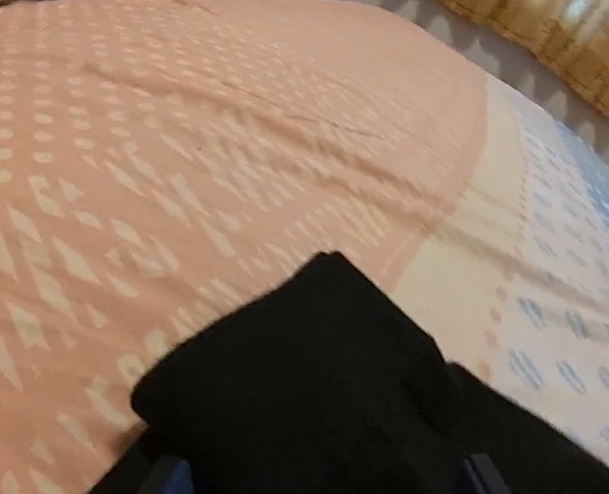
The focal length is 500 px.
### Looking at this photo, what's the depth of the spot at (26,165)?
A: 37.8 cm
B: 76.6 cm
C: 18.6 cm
C

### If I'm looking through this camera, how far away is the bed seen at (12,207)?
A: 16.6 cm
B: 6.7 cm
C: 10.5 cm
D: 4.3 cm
A

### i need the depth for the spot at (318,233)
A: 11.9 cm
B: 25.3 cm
B

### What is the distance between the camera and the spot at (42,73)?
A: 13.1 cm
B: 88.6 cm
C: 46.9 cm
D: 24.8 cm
D

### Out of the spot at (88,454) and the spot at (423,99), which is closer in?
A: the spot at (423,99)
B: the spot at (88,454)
B

